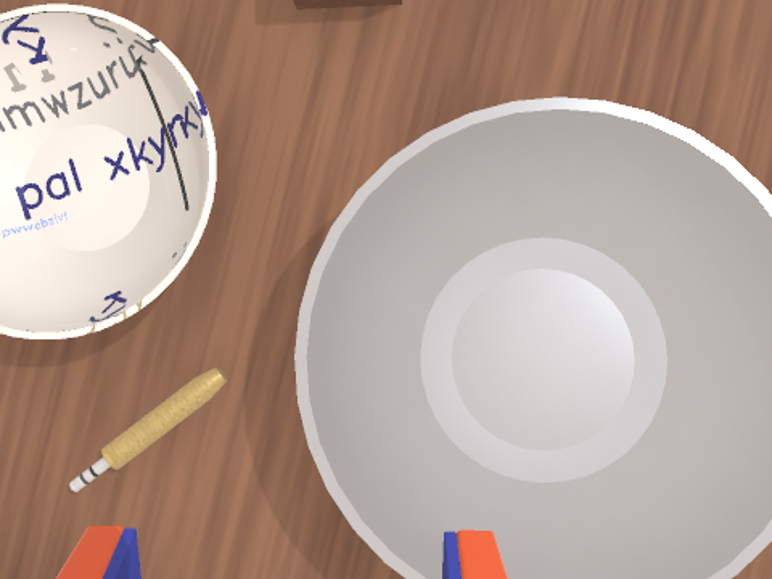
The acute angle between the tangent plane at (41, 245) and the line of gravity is 56°.
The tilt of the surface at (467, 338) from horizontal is 0°.
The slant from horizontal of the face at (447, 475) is 39°.
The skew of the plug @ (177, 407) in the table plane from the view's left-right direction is 37°.
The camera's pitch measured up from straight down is 5°.
